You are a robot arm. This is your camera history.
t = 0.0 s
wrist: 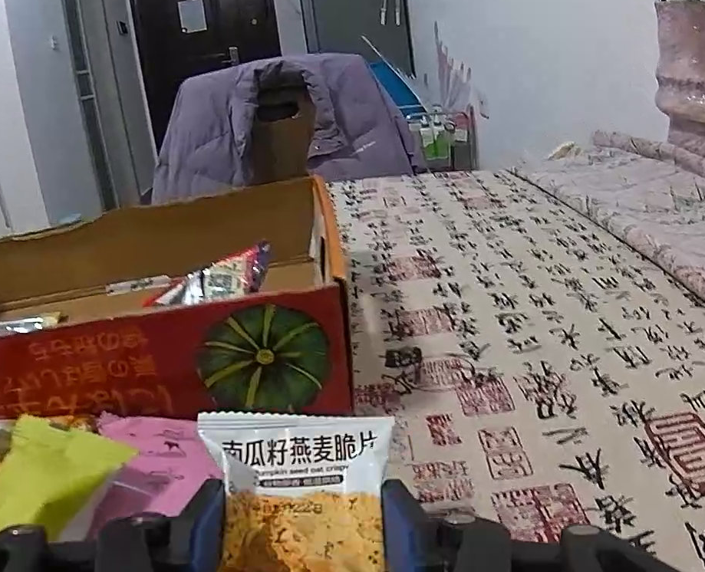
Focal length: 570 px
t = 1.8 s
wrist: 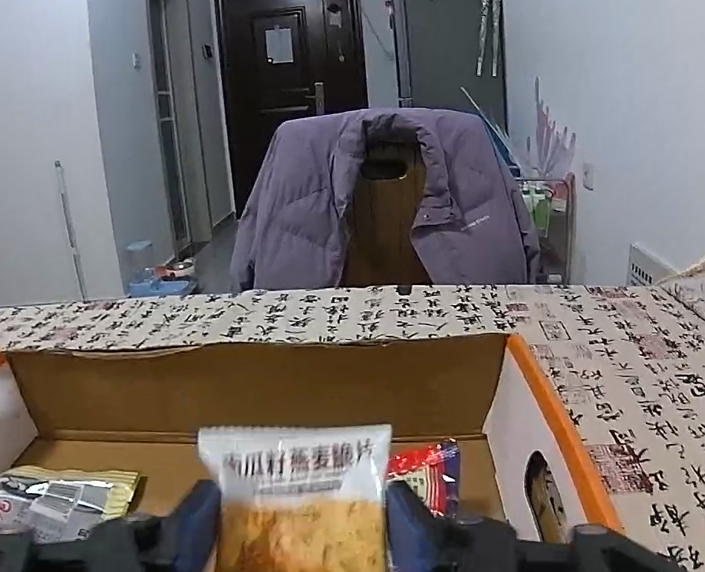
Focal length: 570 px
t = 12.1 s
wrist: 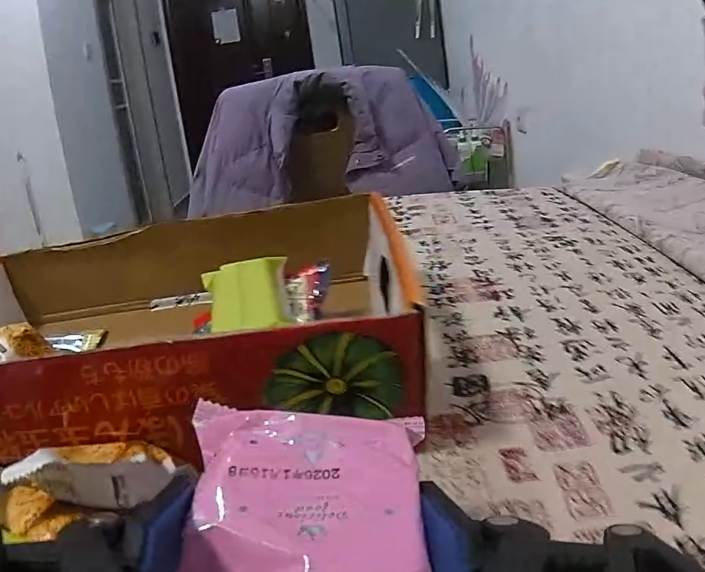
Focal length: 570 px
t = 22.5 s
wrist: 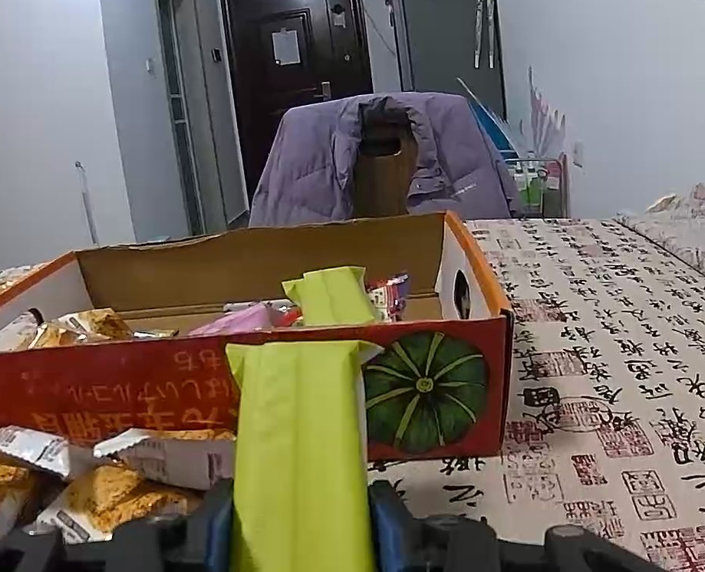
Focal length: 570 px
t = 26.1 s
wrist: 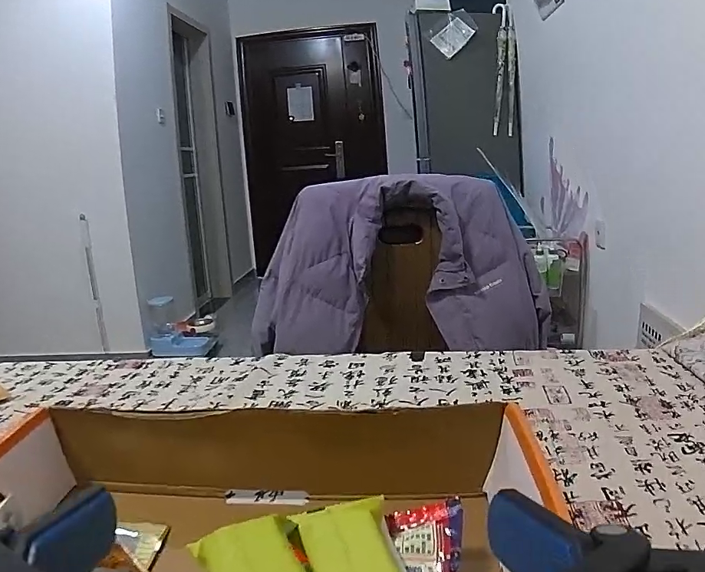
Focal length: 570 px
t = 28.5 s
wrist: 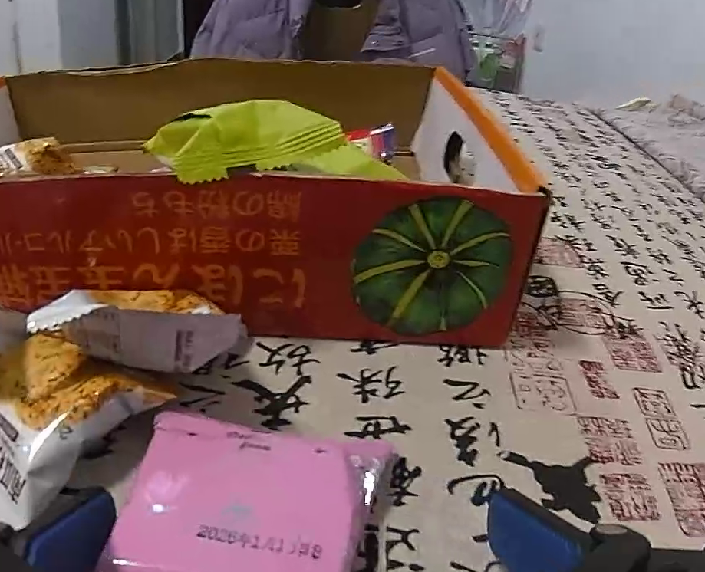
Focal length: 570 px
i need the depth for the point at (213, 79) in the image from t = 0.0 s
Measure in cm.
121.5 cm
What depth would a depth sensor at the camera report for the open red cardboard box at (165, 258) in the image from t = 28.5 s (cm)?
19.8 cm
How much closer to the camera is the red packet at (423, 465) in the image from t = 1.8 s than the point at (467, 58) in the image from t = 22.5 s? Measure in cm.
262.3 cm
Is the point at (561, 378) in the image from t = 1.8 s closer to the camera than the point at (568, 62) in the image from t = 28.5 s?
yes
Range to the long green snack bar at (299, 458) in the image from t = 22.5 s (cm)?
12.7 cm
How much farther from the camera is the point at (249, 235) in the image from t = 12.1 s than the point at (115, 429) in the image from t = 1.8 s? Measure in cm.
9.2 cm
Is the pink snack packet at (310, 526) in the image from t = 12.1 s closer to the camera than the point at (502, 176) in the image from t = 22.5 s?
yes
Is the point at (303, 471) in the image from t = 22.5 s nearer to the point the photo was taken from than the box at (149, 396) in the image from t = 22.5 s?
yes
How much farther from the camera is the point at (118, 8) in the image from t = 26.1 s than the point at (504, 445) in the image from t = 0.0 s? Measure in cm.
225.3 cm
